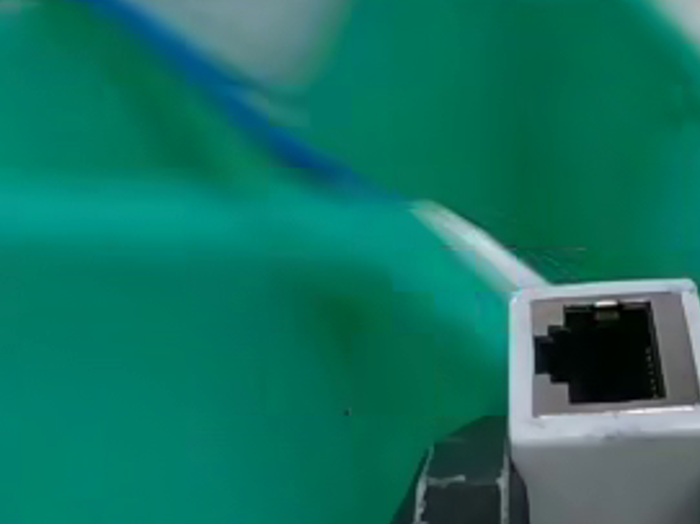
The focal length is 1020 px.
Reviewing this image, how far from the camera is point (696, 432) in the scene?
2.91 inches

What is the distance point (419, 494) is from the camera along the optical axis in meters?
0.076

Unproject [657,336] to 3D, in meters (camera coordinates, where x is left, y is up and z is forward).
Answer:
(-0.026, -0.006, 0.085)

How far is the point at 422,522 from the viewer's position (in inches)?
2.84

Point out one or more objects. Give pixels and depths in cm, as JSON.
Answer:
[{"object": "white coupler", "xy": [616, 453], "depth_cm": 7.5}]

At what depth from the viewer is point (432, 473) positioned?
0.078 m

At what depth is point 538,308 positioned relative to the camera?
91 mm

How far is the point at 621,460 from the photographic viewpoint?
0.075 meters

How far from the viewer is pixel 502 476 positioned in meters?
0.077

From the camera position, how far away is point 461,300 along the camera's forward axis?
104mm

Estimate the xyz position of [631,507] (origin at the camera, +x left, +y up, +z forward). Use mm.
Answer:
(-22, -20, 78)
